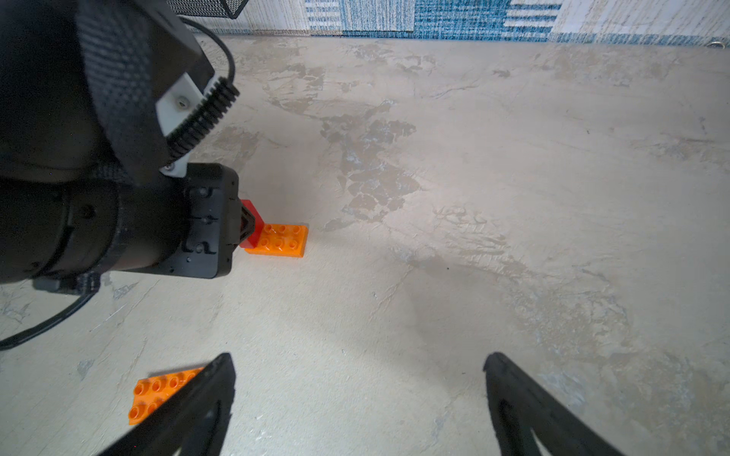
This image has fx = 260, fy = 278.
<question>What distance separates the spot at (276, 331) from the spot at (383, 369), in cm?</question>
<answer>approx. 10.4 cm</answer>
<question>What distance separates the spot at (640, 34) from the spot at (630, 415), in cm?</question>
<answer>approx. 47.4 cm</answer>
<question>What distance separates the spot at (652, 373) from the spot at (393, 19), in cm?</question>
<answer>approx. 52.5 cm</answer>
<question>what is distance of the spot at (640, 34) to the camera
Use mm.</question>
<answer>approx. 368 mm</answer>
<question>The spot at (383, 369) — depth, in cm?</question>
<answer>approx. 21.8 cm</answer>
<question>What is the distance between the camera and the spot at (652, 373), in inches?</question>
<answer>approx. 7.6 in</answer>
